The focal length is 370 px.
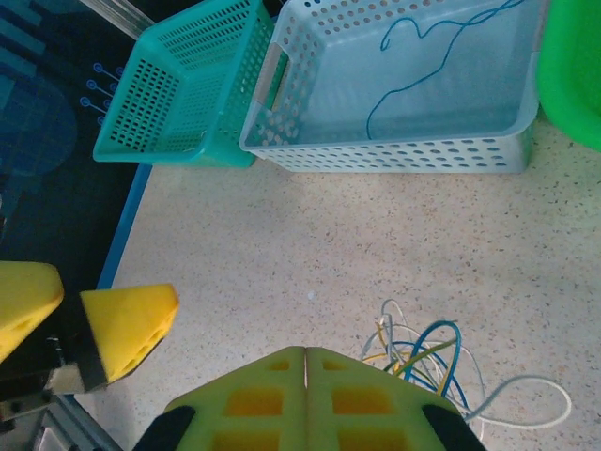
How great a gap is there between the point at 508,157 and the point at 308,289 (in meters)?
0.233

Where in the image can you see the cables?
(432, 357)

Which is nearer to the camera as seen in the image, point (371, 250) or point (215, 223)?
point (371, 250)

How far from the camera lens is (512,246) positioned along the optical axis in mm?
298

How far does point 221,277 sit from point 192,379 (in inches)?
5.37

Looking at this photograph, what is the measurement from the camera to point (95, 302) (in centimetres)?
21.9

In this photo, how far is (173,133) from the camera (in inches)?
27.37

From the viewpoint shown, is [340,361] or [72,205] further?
[72,205]

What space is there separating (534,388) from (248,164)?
1.358ft

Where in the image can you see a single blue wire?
(447, 54)

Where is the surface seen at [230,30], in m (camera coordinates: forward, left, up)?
(0.573, 0.112, 0.312)

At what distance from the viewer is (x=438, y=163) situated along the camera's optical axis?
0.327 meters

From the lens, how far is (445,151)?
29.8 centimetres

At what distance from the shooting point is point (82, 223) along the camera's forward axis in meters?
0.711

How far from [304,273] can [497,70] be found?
281 mm

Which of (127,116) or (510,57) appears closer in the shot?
(510,57)

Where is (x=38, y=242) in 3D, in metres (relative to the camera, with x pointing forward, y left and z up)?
(0.658, 0.477, -0.025)

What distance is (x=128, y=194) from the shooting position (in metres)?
0.773

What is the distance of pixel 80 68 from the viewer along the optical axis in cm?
68.4
